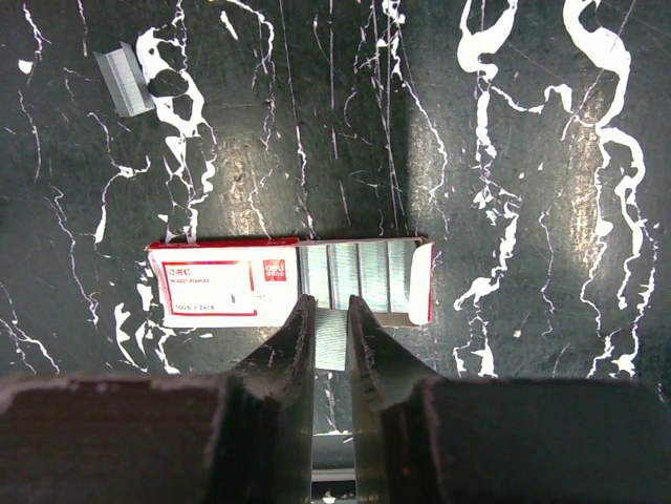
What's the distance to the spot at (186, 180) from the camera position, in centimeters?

Approximately 18.3 cm

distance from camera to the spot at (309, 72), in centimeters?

Approximately 16.6 cm

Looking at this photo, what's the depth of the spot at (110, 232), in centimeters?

Approximately 19.4 cm

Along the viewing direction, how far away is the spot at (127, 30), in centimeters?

Approximately 16.6 cm

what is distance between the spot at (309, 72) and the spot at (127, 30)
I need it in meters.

Approximately 0.077 m

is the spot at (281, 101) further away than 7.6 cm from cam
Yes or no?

Yes

